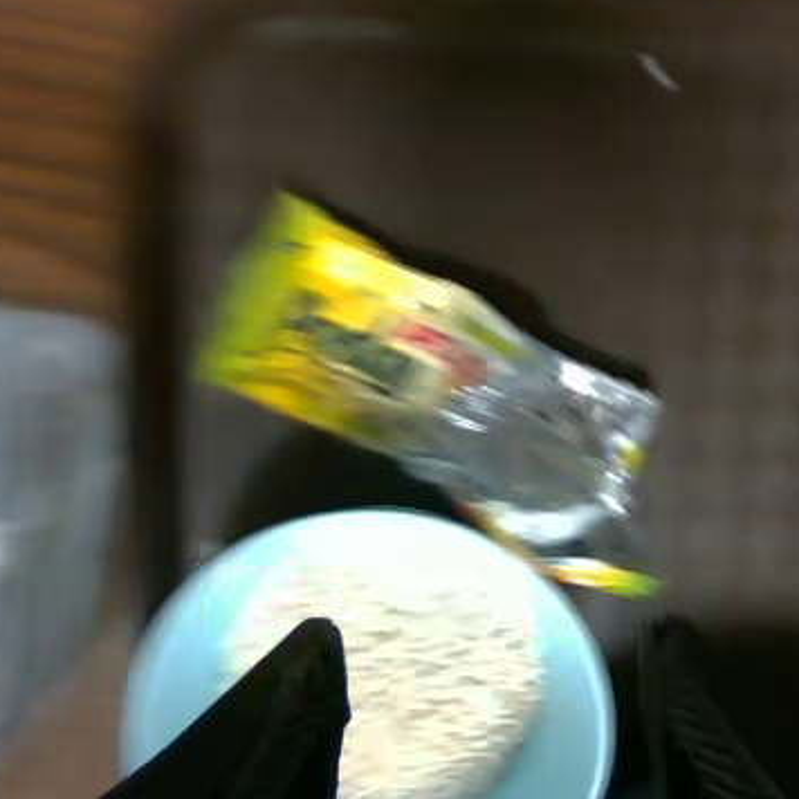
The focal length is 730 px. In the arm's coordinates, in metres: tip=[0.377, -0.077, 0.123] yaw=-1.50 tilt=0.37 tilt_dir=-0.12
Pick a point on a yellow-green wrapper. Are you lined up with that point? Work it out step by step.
Yellow-green wrapper: at (423, 396)
Spot straight below the gripper: (459, 475)
Gap right in the picture ~ -0.010 m
Gap up in the picture ~ 0.024 m
Picture right, in the arm's axes = (cos(yaw), sin(yaw)) = (cos(-1.50), sin(-1.50)) = (0.071, -0.997)
Picture up, in the arm's axes = (-sin(yaw), cos(yaw)) = (0.997, 0.071)
Move = gap right * picture right + gap up * picture up = -0.010 * (0.071, -0.997) + 0.024 * (0.997, 0.071) = (0.023, 0.012) m
New position = tip + move = (0.377, -0.077) + (0.023, 0.012) = (0.400, -0.065) m
Length of the move = sqrt(0.023**2 + 0.012**2) = 0.026 m
Lined up (within 0.02 m)? 0.026 >= 0.02, so no
